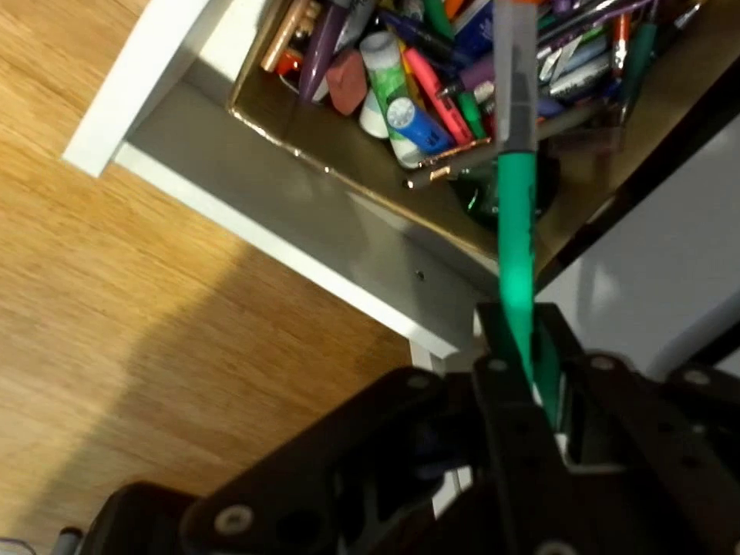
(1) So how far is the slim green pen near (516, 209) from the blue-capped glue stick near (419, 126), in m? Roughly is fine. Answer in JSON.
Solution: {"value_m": 0.16}
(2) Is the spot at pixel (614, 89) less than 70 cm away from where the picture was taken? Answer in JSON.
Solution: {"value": true}
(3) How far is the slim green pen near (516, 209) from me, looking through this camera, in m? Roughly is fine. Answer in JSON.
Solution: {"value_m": 0.15}
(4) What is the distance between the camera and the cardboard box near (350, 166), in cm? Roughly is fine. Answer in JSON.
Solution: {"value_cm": 31}
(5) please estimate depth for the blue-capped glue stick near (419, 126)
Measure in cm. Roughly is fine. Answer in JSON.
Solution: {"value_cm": 30}
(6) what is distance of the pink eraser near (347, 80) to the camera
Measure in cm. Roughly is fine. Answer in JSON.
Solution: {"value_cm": 31}
